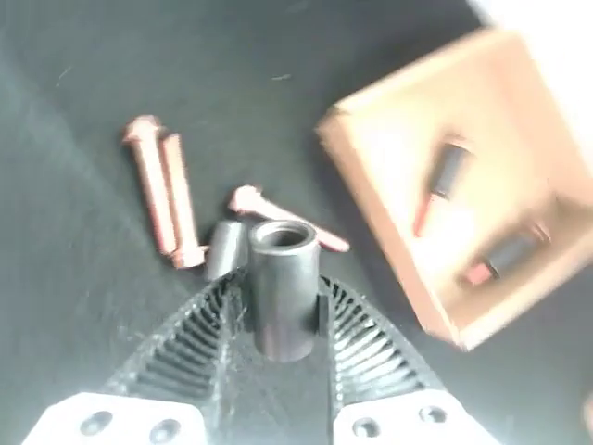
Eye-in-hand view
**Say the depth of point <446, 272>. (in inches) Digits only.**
12.9

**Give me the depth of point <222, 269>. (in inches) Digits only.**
10.6

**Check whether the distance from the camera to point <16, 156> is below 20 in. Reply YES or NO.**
YES.

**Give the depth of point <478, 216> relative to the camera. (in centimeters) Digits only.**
34.3

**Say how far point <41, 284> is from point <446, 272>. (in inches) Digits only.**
11.0

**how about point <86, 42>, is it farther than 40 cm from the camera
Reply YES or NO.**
NO.

